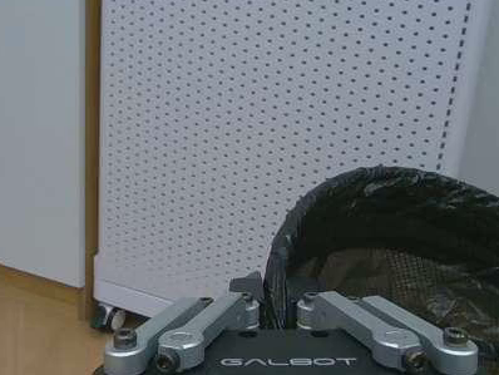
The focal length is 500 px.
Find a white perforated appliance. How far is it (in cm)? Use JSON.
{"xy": [297, 10], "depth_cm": 64.8}
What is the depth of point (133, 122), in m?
0.781
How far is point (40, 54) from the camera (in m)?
0.806
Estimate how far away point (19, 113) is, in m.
0.848
